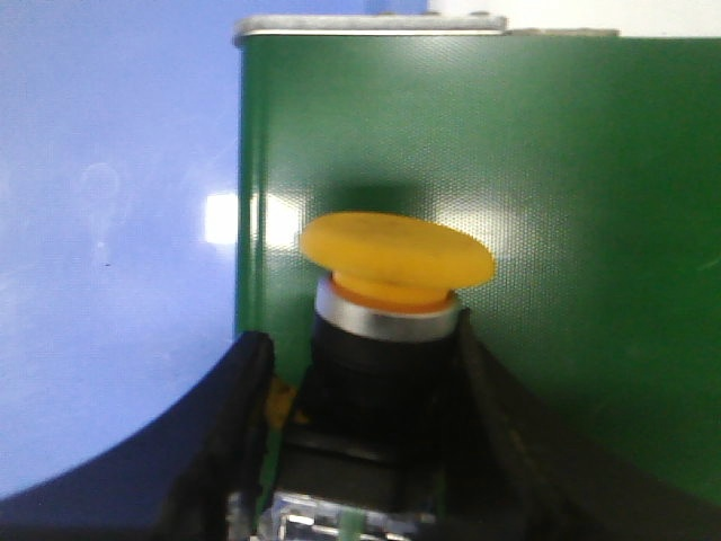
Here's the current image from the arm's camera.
In terms of distance to the camera, between the spot at column 318, row 94 and the spot at column 522, row 450 the larger belongs to the spot at column 318, row 94.
Going straight from the spot at column 168, row 302 to the spot at column 411, row 156 covers 13.1 cm.
Looking through the camera, the spot at column 261, row 406 is about 11.3 cm away.
From the lens, the spot at column 168, row 302 is about 23.5 cm away.
The spot at column 522, row 450 lies at a distance from the spot at column 261, row 406 of about 5.6 cm.
Looking at the spot at column 411, row 156 and the spot at column 206, row 216, what sits nearer the lens is the spot at column 411, row 156.
